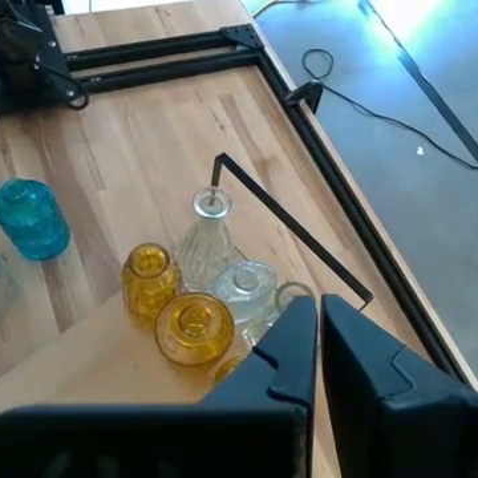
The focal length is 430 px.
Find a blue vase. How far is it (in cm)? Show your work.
Location: (24, 206)
Edge pixels: (5, 182), (59, 253)
Apparent size = √((59 − 5)² + (253 − 182)²) = 89 px
Physical size ≈ 10.1 cm
Depth = focal length × physical size ÷ apparent size = 430 × 10.1 ÷ 89 = 48.8 cm
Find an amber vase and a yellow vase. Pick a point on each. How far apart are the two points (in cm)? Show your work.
Amber vase: at (152, 271), depth ≈ 38.3 cm
Yellow vase: at (195, 318), depth ≈ 38.5 cm
Difference across the image ≈ 5.7 cm
Depth difference = 38.5 − 38.3 = 0.2 cm
Total distance = √(difference across the image² + depth difference²) = √(5.7² + 0.2²) = 5.7 cm
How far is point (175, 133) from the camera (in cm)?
65.1
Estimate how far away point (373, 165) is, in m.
1.85
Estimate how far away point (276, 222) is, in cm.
61.3
